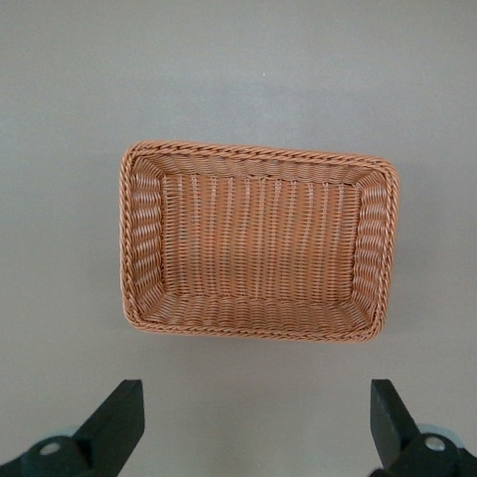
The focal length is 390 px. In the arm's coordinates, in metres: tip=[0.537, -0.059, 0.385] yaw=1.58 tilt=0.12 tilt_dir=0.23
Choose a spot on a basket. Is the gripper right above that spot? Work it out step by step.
Basket: pixel (260, 242)
Spot straight below the gripper: (267, 232)
Offset right in the picture ~ -0.009 m
Offset up in the picture ~ -0.016 m
Picture right, in the arm's axes = (cos(yaw), sin(yaw)) = (cos(1.58), sin(1.58)) = (-0.009, 1.000)
Picture up, in the arm's axes = (-sin(yaw), cos(yaw)) = (-1.000, -0.009)
Move = offset right * picture right + offset up * picture up = -0.009 * (-0.009, 1.000) + (-0.016) * (-1.000, -0.009) = (0.016, -0.009) m
Goal = tip + move = (0.537, -0.059) + (0.016, -0.009) = (0.553, -0.068) m
Length of the move = sqrt(0.016**2 + (-0.009)**2) = 0.018 m
Lined up (within 0.02 m)? 0.018 < 0.02, so yes
